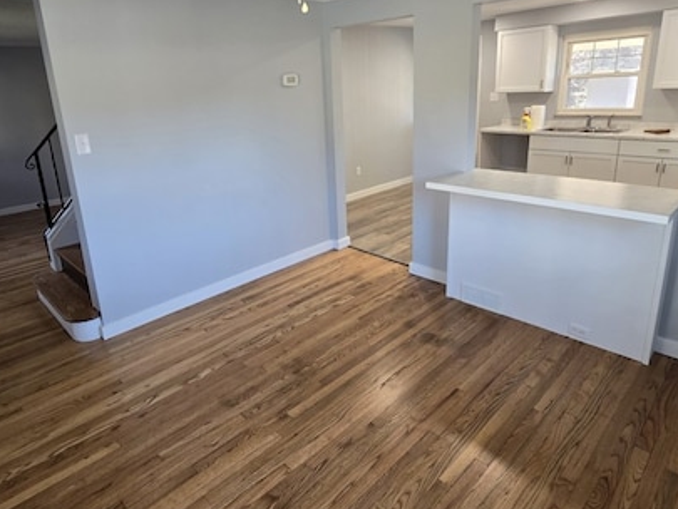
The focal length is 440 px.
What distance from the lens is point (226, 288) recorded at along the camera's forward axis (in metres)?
3.53

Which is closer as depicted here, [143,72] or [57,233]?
[143,72]

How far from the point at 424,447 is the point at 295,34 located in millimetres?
3060

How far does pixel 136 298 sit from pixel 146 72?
1.52 metres

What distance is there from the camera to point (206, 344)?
2861 mm

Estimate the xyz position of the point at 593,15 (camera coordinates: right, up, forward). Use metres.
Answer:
(2.69, 2.55, 4.56)

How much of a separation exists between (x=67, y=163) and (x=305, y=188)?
1925mm

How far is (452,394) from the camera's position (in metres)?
2.39

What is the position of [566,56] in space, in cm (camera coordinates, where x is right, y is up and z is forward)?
(267, 237, 511)

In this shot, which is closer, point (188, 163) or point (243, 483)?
point (243, 483)

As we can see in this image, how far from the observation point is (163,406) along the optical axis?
7.72ft

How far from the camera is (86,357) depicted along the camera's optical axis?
2758 millimetres

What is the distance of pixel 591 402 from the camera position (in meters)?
2.32

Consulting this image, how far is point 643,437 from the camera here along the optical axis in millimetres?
2107

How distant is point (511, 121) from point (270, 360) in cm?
470

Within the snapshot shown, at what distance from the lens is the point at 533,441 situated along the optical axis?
2103 millimetres

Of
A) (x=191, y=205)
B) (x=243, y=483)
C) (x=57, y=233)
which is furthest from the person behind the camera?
(x=57, y=233)

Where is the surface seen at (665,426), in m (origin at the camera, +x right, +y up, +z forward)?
(1.47, -0.76, 2.17)

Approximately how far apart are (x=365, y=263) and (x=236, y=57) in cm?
204

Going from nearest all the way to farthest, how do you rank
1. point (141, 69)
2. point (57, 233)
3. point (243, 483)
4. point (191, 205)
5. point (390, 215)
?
point (243, 483) → point (141, 69) → point (191, 205) → point (57, 233) → point (390, 215)

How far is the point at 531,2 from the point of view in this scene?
4.39 metres

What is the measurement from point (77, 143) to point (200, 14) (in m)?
1.20

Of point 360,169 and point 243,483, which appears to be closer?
point 243,483
